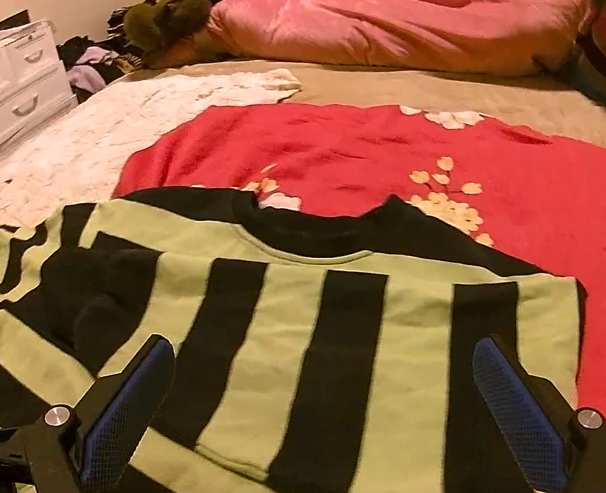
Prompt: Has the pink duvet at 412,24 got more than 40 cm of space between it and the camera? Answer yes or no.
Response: yes

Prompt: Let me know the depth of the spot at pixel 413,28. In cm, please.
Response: Roughly 58.7 cm from the viewpoint.

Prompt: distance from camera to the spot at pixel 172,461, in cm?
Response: Somewhere near 16.6 cm.

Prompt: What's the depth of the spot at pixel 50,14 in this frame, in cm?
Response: It's roughly 140.0 cm from the lens.

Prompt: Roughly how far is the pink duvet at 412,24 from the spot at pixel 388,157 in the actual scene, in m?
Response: Best guess: 0.419 m.

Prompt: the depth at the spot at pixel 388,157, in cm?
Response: Estimated at 36.3 cm.

